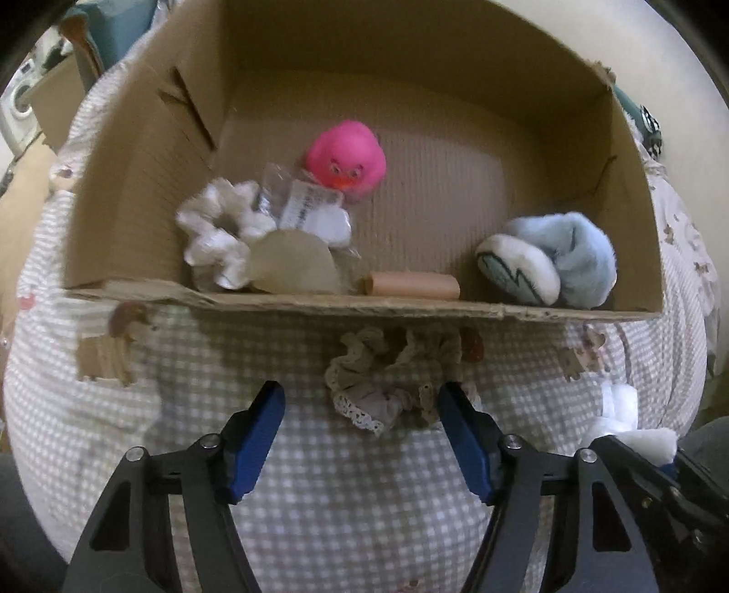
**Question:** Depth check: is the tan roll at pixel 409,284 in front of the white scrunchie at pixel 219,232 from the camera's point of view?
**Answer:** no

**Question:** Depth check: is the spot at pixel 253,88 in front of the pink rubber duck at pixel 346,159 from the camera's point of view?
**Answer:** no

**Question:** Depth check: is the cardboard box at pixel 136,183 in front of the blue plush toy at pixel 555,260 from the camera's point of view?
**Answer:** yes

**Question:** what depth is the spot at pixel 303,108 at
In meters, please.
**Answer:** about 0.152 m

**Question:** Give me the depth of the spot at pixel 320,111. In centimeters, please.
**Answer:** about 15.4 cm

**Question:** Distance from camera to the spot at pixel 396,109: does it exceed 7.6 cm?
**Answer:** yes

